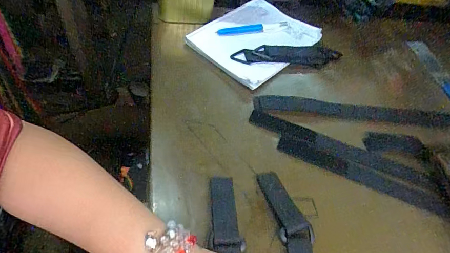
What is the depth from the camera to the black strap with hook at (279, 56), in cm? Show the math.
Opposite edges: (236, 52), (339, 58)
Real size across the line of sight ~ 16.9 cm
Size in the image = sqrt((339 - 236)**2 + (58 - 52)**2) = 103 px
Focal length ~ 300 px
Depth = focal length * real size / size in the image = 300 * 16.9 / 103 = 49.2 cm
